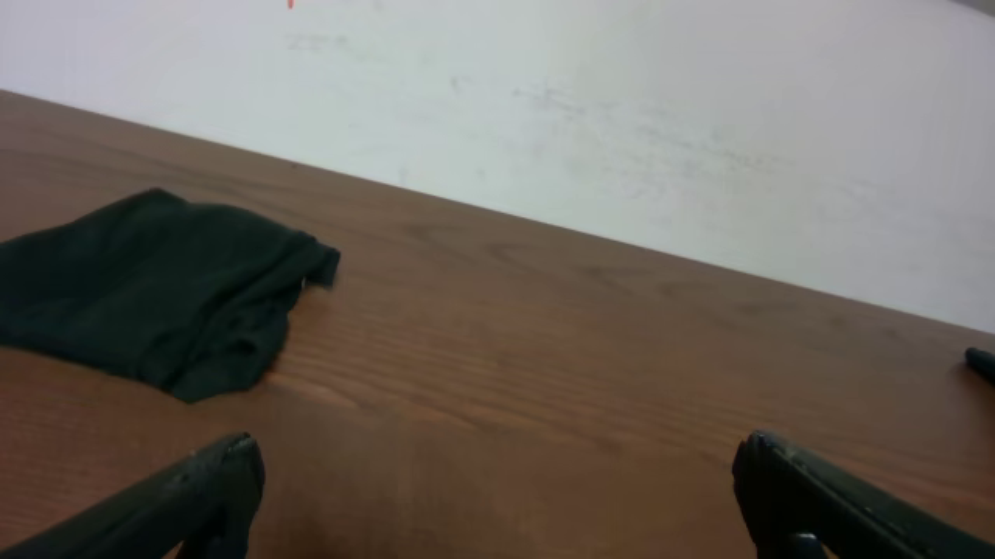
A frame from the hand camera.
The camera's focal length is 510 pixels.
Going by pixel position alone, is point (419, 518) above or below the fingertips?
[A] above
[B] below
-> B
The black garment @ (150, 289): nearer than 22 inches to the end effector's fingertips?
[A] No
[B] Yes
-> B
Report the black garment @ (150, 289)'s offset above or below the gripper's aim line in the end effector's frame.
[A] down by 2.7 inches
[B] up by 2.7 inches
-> A
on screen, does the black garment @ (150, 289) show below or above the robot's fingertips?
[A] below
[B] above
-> B
